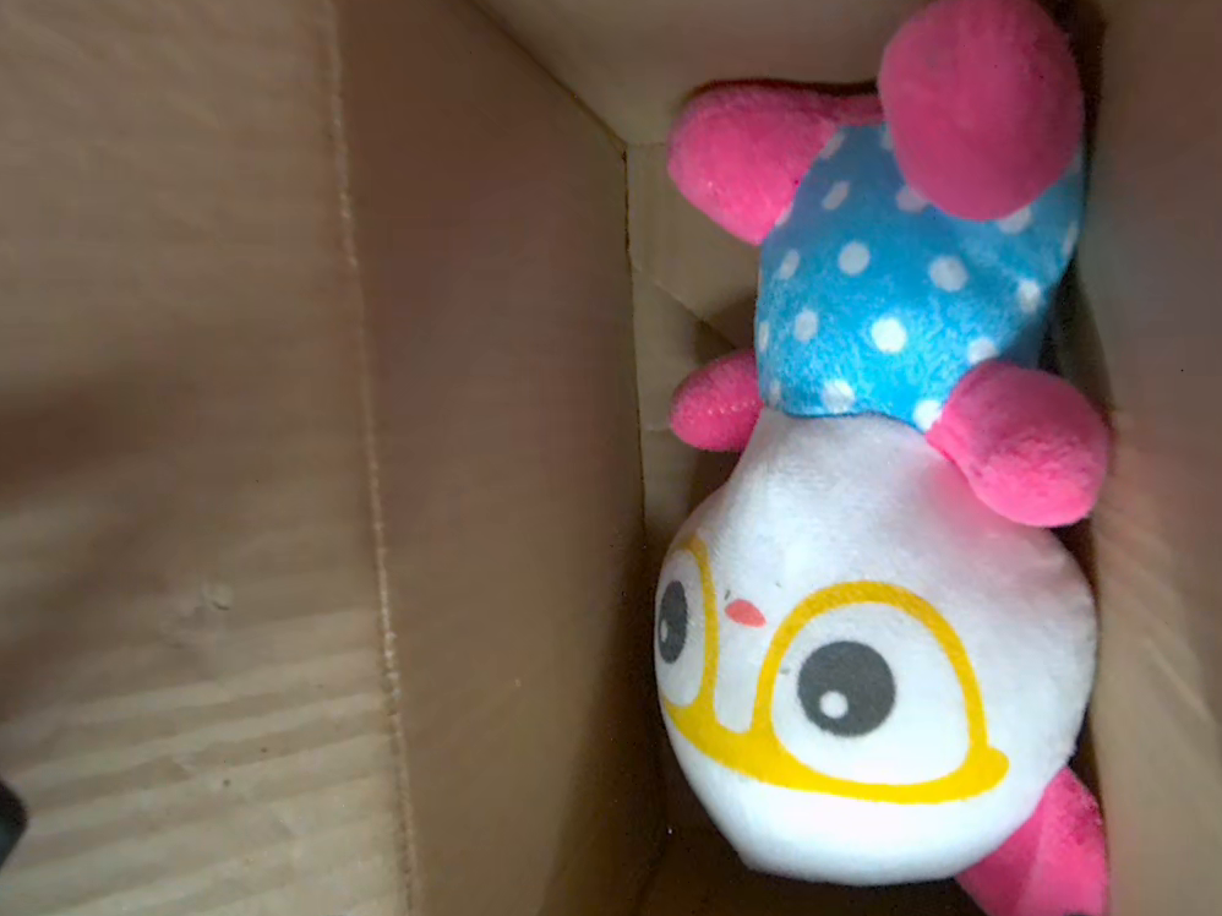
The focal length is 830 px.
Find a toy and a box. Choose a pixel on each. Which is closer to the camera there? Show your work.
Toy: pixel (866, 704), depth ≈ 18.1 cm
Box: pixel (167, 425), depth ≈ 11.9 cm
Compare the depths: 11.9 < 18.1
Closer: box
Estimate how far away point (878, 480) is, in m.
0.190
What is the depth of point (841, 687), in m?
0.184
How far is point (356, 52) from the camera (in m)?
0.132
